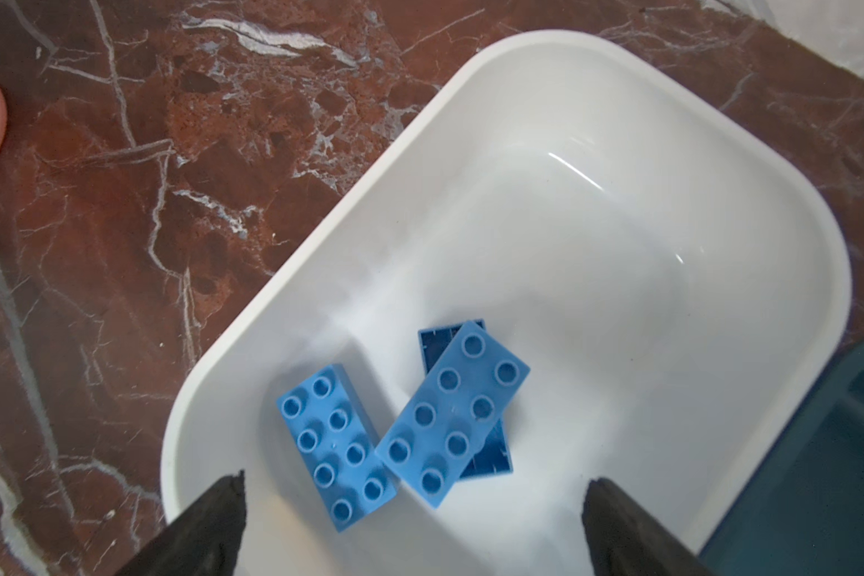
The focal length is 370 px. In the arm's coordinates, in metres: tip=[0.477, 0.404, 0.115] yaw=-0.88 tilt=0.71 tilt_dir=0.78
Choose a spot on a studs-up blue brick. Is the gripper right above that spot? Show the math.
Studs-up blue brick: at (321, 408)
Going straight down, the gripper lands at: (421, 454)
Offset right in the image ≈ -0.048 m
Offset up in the image ≈ 0.014 m
Image right, in the arm's axes = (cos(yaw), sin(yaw)) = (cos(-0.88), sin(-0.88)) = (0.637, -0.771)
Image up, in the arm's axes = (-sin(yaw), cos(yaw)) = (0.771, 0.637)
Move = offset right × image right + offset up × image up = -0.048 × (0.637, -0.771) + 0.014 × (0.771, 0.637) = (-0.020, 0.046) m
Goal = tip + move = (0.477, 0.404) + (-0.020, 0.046) = (0.457, 0.450) m
Length of the move = √((-0.020)² + 0.046²) = 0.050 m
Lined up (within 0.02 m)? 0.050 ≥ 0.02, so no
